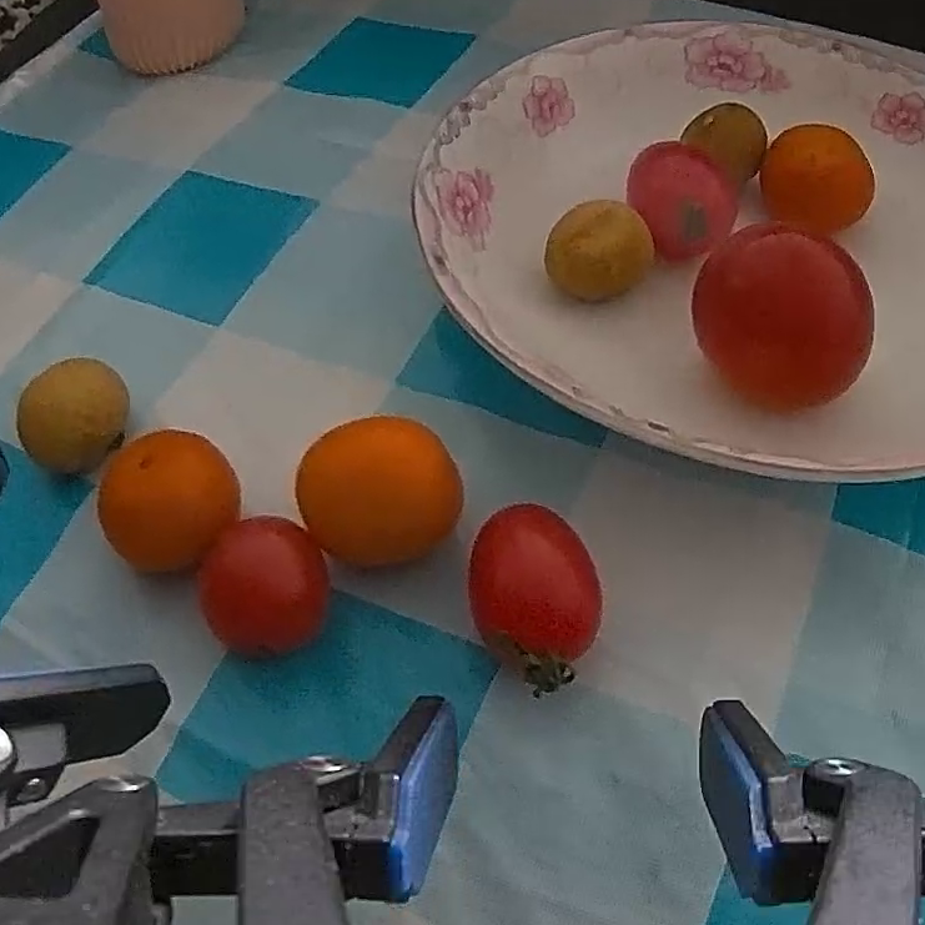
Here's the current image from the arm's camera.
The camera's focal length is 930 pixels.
Looking from the bottom of the picture upward, is the round orange fruit seen at (169,499) seen earlier than the large tomato seen at (782,313)?
Answer: yes
If the round orange fruit seen at (169,499) and the oval orange fruit seen at (381,488) traded places, would the round orange fruit seen at (169,499) then be on the left or right of the oval orange fruit seen at (381,488) in the photo?
Answer: right
Loading items starting from the right side of the image, is the large tomato seen at (782,313) loaded before or after the round orange fruit seen at (169,499)?
Answer: before
Picture this frame reflected across its vertical center line. On which side of the yellow-green fruit seen at (73,413), right or left, does the oval orange fruit seen at (381,488) land?
Answer: left
If this shot were printed on clear film and looked at from the front, would the round red tomato seen at (264,582) appear on the left or right of the large tomato seen at (782,313)?
Answer: left
Measuring x from the photo's centre, increasing to the left, is the yellow-green fruit seen at (73,413)'s horizontal error positive or negative?
Answer: positive
